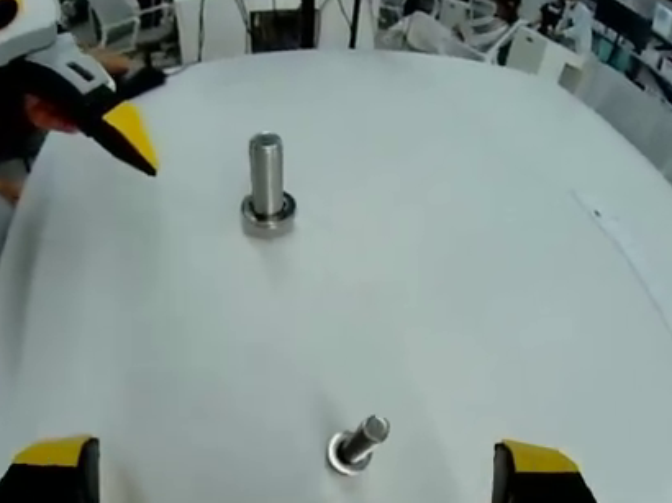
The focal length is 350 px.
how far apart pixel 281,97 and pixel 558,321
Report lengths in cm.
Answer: 36.5 cm
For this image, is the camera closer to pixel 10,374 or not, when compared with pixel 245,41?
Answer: yes
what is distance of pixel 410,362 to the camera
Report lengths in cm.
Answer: 18.0 cm
